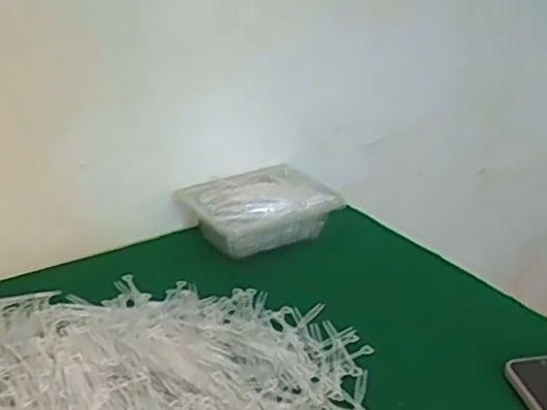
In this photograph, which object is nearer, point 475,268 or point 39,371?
point 39,371

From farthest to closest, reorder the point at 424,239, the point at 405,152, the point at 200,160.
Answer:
the point at 424,239 → the point at 405,152 → the point at 200,160

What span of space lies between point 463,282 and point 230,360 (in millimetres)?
316

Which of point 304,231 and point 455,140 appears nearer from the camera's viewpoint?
point 304,231

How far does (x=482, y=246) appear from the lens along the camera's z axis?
1.372 m

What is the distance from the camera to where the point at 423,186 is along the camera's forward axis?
1.281 metres

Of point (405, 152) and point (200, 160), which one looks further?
point (405, 152)

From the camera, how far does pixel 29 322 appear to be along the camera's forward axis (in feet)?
2.198

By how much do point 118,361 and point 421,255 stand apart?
0.404m

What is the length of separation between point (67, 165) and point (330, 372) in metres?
0.457

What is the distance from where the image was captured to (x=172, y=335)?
2.134 feet

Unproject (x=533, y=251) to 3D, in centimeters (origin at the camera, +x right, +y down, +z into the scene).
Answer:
(49.4, 8.9, 132.8)

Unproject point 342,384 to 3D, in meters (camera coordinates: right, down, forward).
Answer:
(0.062, 0.163, 0.627)

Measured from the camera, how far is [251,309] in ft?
2.364

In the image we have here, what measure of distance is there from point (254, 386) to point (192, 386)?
54 millimetres

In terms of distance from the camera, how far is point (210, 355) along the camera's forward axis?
63.3 cm

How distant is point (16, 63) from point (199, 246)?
0.333 metres

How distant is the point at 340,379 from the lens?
63.1 centimetres

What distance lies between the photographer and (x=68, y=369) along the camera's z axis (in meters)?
0.600

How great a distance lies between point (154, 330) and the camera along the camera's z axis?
0.658 metres

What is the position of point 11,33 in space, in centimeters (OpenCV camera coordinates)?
(-33.4, -21.9, 87.6)

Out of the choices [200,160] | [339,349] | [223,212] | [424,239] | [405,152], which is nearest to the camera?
[339,349]

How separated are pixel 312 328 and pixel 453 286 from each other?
206mm
